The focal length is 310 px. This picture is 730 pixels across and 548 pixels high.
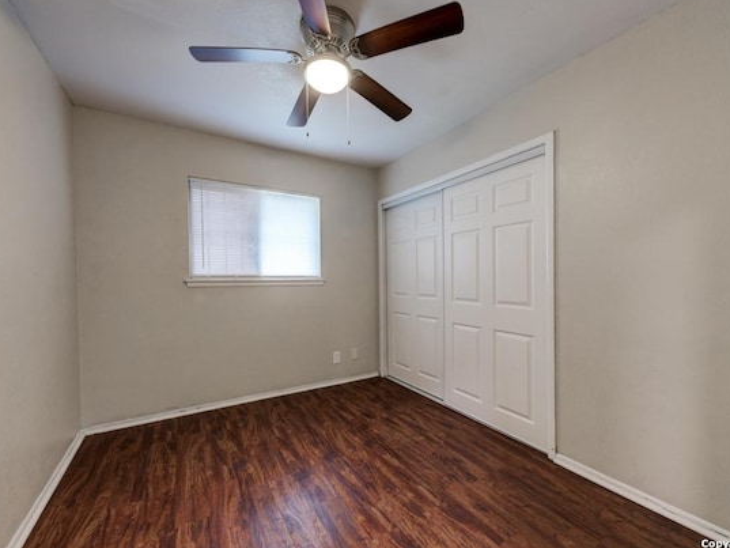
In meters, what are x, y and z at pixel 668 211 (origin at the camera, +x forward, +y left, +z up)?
(1.58, -1.47, 0.31)

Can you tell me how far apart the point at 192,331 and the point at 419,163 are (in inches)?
103

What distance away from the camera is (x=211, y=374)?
2784 mm

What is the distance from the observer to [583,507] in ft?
5.33

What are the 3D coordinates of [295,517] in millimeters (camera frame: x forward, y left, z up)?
(1543, 347, -1201)

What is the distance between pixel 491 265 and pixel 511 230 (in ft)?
1.01

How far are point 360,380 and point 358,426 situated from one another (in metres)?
1.11

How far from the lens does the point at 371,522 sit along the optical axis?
1.51 meters

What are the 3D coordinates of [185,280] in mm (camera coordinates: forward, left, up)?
(2667, 1557, -58)

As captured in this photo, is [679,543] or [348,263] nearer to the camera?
[679,543]

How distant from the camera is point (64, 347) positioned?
197 centimetres

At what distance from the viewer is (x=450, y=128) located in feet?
9.00

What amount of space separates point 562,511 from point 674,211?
5.16 ft

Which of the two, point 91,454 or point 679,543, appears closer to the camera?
point 679,543

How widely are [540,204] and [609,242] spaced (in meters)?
0.50

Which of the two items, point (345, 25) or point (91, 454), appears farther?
point (91, 454)

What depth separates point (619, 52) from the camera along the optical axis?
173 cm

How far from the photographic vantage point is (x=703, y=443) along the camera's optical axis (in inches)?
58.4

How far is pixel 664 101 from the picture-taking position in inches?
62.6

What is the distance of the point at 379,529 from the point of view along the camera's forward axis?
1.47m

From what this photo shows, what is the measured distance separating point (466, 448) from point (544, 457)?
47cm

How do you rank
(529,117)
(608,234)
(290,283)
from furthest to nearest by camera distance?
(290,283) → (529,117) → (608,234)

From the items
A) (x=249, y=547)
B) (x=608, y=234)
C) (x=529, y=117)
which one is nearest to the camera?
(x=249, y=547)
